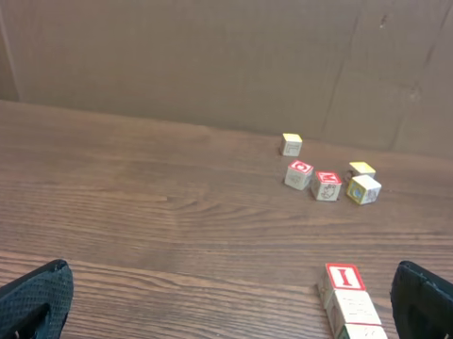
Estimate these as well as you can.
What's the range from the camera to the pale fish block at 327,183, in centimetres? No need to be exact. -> 42
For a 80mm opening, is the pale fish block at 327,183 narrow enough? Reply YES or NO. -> YES
